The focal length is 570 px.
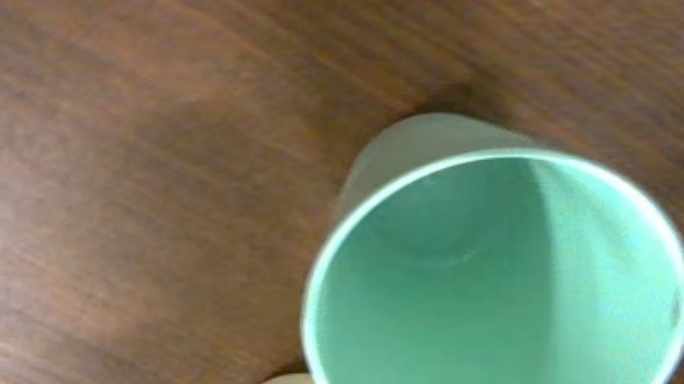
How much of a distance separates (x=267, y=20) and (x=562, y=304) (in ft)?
0.390

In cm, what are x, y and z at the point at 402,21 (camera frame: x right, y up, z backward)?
(1.8, 5.2, -17.7)

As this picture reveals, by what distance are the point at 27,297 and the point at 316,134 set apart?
12.5cm

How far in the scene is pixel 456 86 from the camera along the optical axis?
184 mm

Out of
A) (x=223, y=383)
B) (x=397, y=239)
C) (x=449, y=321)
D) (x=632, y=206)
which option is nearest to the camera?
(x=632, y=206)

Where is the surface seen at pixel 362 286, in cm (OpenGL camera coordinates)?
(0.6, -2.8, -16.8)

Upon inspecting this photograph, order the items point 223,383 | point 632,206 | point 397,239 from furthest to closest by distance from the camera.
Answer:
point 223,383, point 397,239, point 632,206

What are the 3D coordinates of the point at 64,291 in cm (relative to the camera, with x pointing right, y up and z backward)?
(-10.3, -3.7, -20.7)

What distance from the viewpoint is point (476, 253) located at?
195mm

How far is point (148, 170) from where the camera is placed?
19.2 centimetres

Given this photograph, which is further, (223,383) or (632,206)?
(223,383)

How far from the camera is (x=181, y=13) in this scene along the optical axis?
0.176 m

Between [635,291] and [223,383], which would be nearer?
[635,291]

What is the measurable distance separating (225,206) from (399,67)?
0.243 ft

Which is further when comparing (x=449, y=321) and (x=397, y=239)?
(x=397, y=239)

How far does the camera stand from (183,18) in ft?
0.578

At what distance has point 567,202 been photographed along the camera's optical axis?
16.0cm

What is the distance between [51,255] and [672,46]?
0.219 metres

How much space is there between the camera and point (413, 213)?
19.4 centimetres

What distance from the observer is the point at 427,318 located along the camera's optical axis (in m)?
0.172

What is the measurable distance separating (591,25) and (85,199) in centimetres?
17.5

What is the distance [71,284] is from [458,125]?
150mm

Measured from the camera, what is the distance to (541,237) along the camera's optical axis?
17.3 centimetres
